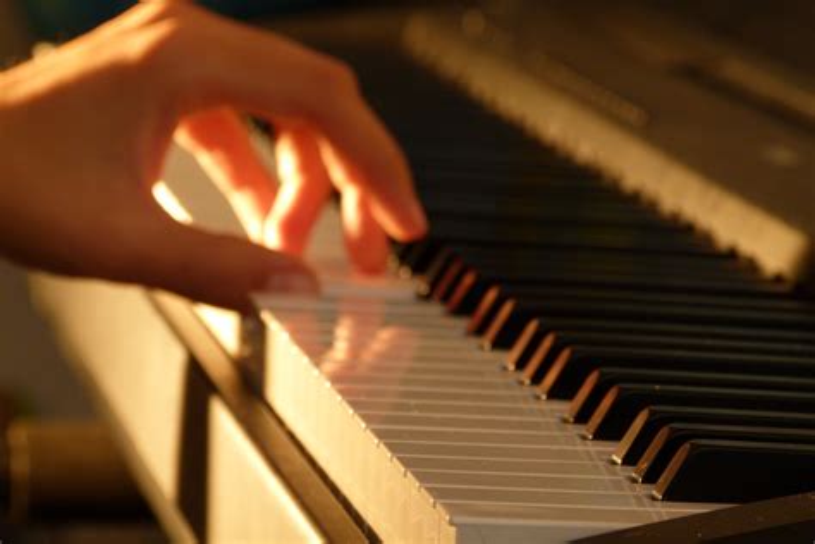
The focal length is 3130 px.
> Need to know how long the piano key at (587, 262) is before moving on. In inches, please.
3.5
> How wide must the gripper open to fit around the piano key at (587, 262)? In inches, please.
0.4
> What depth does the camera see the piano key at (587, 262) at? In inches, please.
30.1
